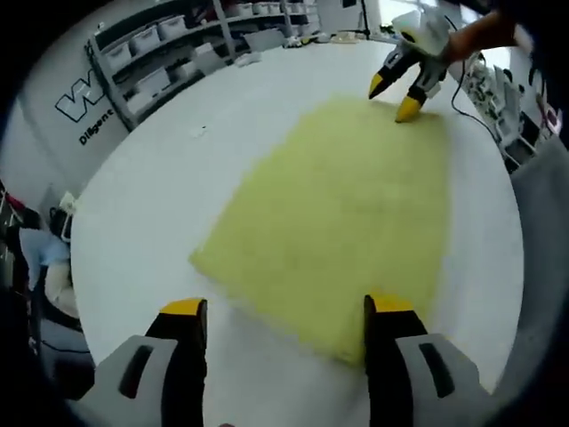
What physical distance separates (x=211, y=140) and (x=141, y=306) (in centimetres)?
28.1

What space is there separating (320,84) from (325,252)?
399mm

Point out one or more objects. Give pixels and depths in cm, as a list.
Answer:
- yellow garment (341, 223): 16.4 cm

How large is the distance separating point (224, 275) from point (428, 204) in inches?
8.49

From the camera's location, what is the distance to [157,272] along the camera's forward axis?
0.568 ft

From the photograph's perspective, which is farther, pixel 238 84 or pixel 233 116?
pixel 238 84

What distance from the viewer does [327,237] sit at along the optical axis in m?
0.16

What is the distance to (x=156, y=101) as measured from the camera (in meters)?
1.29

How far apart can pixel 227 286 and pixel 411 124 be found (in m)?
0.34

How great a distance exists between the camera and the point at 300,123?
0.27m

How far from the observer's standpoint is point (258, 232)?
0.564ft

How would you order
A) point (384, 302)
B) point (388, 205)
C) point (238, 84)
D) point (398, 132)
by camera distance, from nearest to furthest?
1. point (384, 302)
2. point (388, 205)
3. point (398, 132)
4. point (238, 84)

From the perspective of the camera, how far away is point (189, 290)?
15.7 centimetres

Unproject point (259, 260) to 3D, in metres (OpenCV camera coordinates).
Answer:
(-0.025, 0.040, 0.157)

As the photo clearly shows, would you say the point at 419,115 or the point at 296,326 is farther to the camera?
the point at 419,115

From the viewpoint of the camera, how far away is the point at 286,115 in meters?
0.30

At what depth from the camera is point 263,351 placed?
11.9 cm

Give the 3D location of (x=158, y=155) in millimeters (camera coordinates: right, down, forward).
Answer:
(-283, -126, 328)
